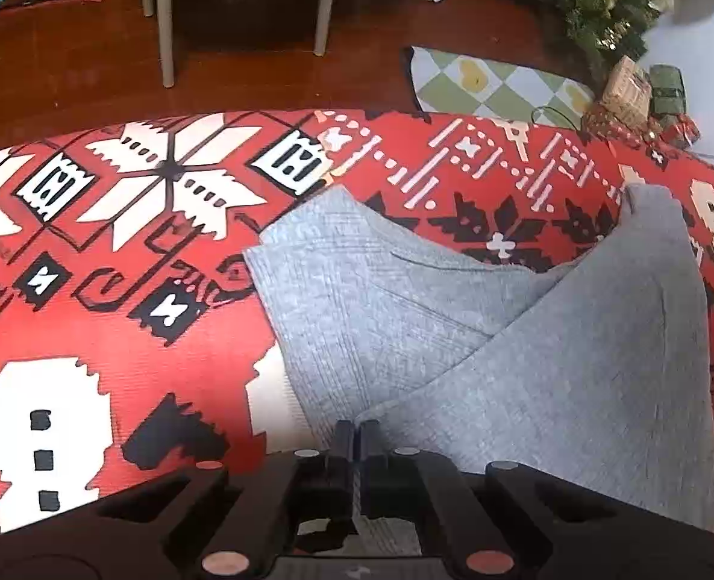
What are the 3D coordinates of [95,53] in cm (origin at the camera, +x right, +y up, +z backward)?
(-64.0, 60.0, -85.8)

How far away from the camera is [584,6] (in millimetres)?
980

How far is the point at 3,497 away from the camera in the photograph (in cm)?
13.4

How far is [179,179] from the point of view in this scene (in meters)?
0.208

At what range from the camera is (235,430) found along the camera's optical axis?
172 mm

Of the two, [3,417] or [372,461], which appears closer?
[372,461]

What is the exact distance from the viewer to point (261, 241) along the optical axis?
0.194 m

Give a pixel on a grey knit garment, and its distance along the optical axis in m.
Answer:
(481, 343), 0.193 m

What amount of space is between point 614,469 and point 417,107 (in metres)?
0.915

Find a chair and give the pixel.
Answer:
(164, 9)

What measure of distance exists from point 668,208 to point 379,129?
0.210m

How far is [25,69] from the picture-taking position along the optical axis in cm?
81.0

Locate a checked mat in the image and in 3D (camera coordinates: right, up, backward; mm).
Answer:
[493,84], at (344, 531, -1022)

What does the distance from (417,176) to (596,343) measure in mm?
130

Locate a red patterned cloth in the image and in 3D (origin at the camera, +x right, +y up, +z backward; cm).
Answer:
(59,270), at (-14.0, 1.2, -17.8)

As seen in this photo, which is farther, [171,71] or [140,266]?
[171,71]

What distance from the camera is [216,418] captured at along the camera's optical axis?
172 mm

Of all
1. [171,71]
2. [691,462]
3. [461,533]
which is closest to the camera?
[461,533]

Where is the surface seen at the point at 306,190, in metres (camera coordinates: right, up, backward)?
(-0.025, 0.050, -0.222)

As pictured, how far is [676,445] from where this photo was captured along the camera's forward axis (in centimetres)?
18.9

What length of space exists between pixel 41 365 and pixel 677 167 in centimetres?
47.4
